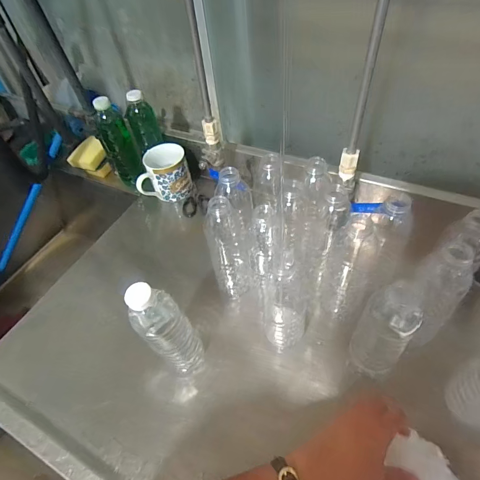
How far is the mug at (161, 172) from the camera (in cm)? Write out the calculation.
Endpoints: (164, 142), (164, 201)
True size ≈ 13.3 cm
Size in pixels = 201 - 142 = 59 px
Focal length ≈ 340 px
Depth = focal length · true size / size in pixels = 340 · 13.3 / 59 = 76.6 cm
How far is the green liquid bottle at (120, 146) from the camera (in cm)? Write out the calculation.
Endpoints: (95, 97), (135, 184)
True size ≈ 21.2 cm
Size in pixels = √((135 - 95)² + (184 - 97)²) = 96 px
Depth = focal length · true size / size in pixels = 340 · 21.2 / 96 = 75.1 cm
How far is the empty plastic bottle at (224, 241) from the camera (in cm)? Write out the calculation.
Endpoints: (214, 195), (238, 301)
True size ≈ 17.4 cm
Size in pixels = √((238 - 214)² + (301 - 195)²) = 109 px
Depth = focal length · true size / size in pixels = 340 · 17.4 / 109 = 54.3 cm
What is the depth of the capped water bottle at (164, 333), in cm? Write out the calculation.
Endpoints: (129, 285), (197, 370)
True size ≈ 14.9 cm
Size in pixels = √((197 - 129)² + (370 - 285)²) = 109 px
Depth = focal length · true size / size in pixels = 340 · 14.9 / 109 = 46.5 cm
